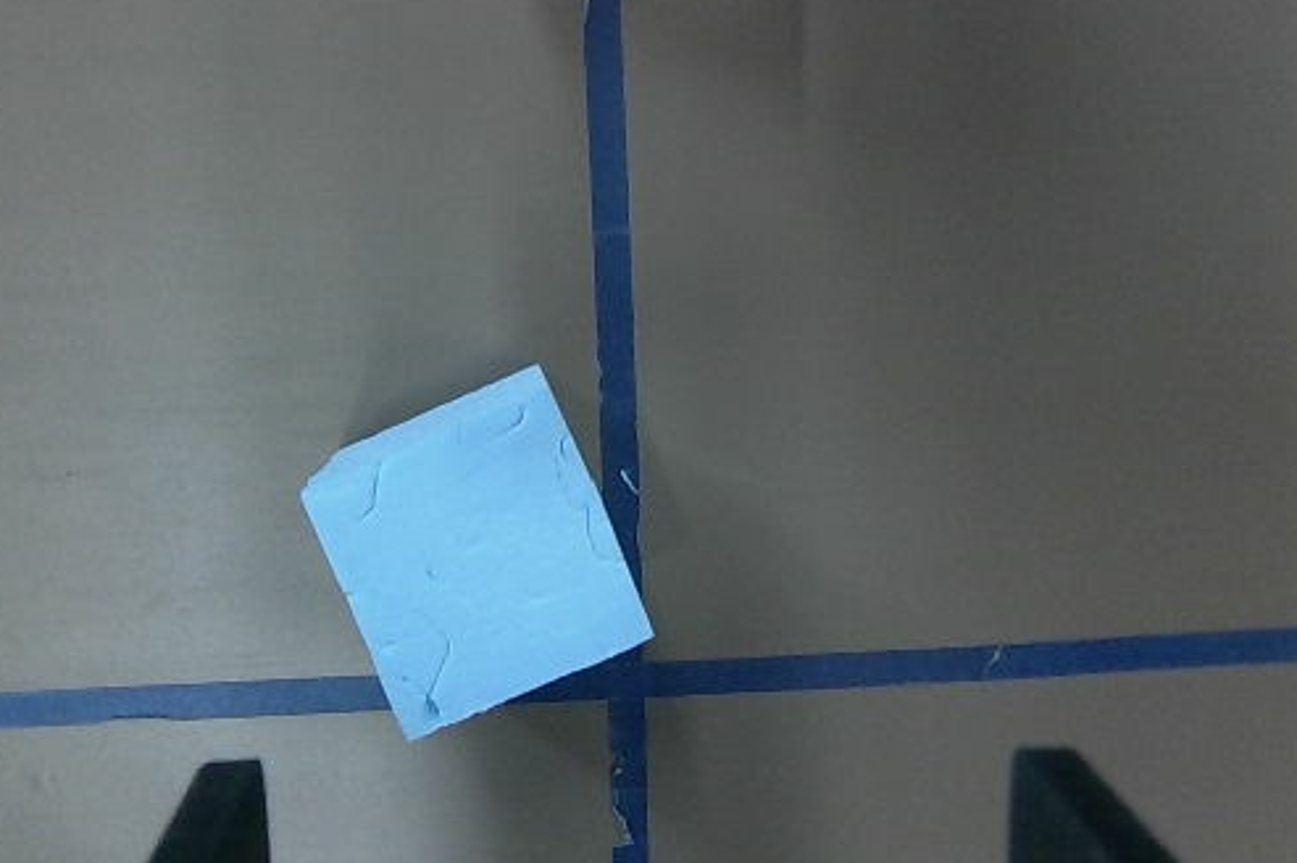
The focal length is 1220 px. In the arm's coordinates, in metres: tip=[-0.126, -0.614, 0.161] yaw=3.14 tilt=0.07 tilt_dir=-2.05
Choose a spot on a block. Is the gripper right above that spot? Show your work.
Block: pixel (480, 551)
Spot straight below the gripper: (580, 583)
Gap right in the image: about -0.022 m
Gap up in the image: about 0.008 m
Image right, in the arm's axes = (cos(yaw), sin(yaw)) = (cos(3.14), sin(3.14)) = (-1.000, 0.002)
Image up, in the arm's axes = (-sin(yaw), cos(yaw)) = (-0.002, -1.000)
Move = gap right * image right + gap up * image up = -0.022 * (-1.000, 0.002) + 0.008 * (-0.002, -1.000) = (0.022, -0.008) m
Goal = tip + move = (-0.126, -0.614) + (0.022, -0.008) = (-0.104, -0.622) m
Distance to move = sqrt(0.022^2 + (-0.008)^2) = 0.023 m
Lined up (within 0.02 m)? 0.023 >= 0.02, so no
